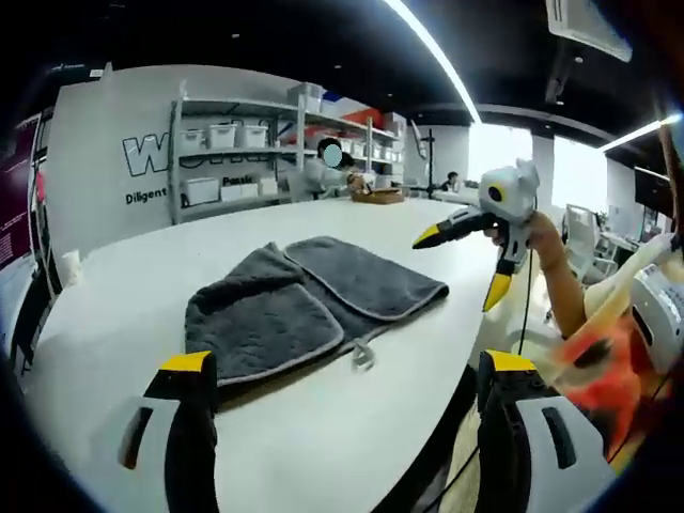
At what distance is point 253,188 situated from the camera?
2438mm

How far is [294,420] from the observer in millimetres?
150

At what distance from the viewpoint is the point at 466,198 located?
299.6 cm

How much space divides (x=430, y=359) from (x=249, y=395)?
190 mm

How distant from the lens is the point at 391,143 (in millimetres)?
4504

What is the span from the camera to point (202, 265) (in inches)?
17.53

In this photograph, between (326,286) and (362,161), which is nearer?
(326,286)

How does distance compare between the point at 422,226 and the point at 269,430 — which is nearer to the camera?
the point at 269,430

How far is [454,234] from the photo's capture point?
31.6 cm

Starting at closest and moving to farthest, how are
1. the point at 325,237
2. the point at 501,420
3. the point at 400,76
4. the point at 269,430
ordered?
the point at 501,420
the point at 269,430
the point at 325,237
the point at 400,76

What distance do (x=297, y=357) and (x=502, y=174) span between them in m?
0.324

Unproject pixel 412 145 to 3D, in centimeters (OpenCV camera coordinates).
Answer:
(162.3, -274.4, 499.0)

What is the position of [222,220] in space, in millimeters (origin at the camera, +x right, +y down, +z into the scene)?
(-561, -163, 913)

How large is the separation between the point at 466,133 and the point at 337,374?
6236mm

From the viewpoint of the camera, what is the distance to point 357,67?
2632 millimetres

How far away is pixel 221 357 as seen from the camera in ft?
0.608

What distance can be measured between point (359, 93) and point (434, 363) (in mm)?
4677
